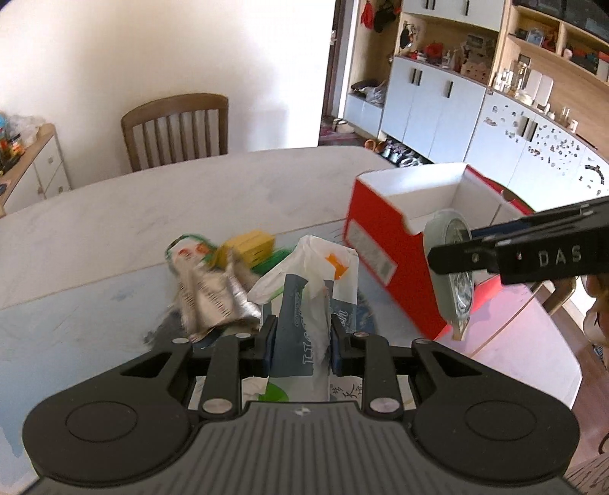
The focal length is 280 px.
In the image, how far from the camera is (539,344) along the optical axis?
0.306 metres

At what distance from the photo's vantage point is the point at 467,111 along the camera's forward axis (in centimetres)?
161.6

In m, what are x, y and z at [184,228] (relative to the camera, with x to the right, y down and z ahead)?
(-0.184, -0.040, 0.416)

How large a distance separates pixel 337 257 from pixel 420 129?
2389 millimetres

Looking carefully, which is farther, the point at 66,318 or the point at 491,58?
the point at 491,58

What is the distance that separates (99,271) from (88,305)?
60 mm

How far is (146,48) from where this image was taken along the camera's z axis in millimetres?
762

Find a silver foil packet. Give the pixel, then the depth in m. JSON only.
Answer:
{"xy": [206, 289], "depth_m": 0.286}

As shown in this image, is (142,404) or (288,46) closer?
(142,404)

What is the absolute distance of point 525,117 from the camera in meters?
1.228

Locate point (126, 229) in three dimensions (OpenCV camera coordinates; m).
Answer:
(-0.287, -0.040, 0.403)

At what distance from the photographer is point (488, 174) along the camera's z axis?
164.3 cm

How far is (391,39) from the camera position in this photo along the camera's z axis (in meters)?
2.243

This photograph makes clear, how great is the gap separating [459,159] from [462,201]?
1.736m

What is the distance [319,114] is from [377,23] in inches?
79.10

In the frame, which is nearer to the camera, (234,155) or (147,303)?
(147,303)

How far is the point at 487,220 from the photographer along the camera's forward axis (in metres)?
0.437

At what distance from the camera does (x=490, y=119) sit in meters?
1.472
